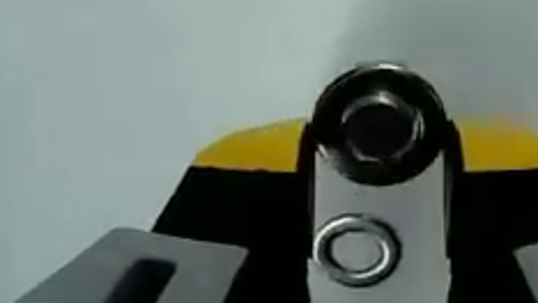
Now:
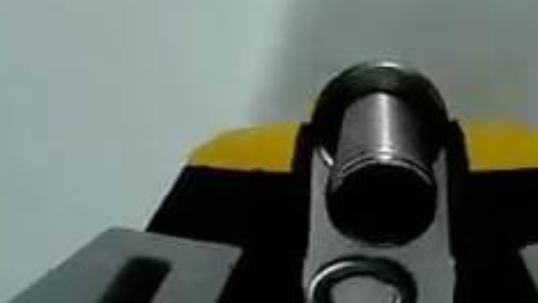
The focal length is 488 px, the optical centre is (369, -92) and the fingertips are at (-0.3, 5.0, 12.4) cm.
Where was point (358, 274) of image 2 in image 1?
[354, 230]
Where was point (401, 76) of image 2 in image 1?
[400, 76]
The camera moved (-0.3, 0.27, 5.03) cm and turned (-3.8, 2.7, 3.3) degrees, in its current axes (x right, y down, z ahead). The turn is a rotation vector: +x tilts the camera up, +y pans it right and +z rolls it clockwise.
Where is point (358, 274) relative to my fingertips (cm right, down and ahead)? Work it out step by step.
Same point in image 1: (354, 230)
Lens distortion: too large to triangulate
Depth by eye ~ 12.6 cm
Right of the camera ~ -0.4 cm
Down from the camera ~ 12.0 cm
Offset = (right, down, depth) - fingertips = (-0.4, 12.0, 12.6) - (-0.3, 5.0, 12.4) = (-0.1, 7.0, 0.2) cm
Would the fingertips close on that exact spot? no
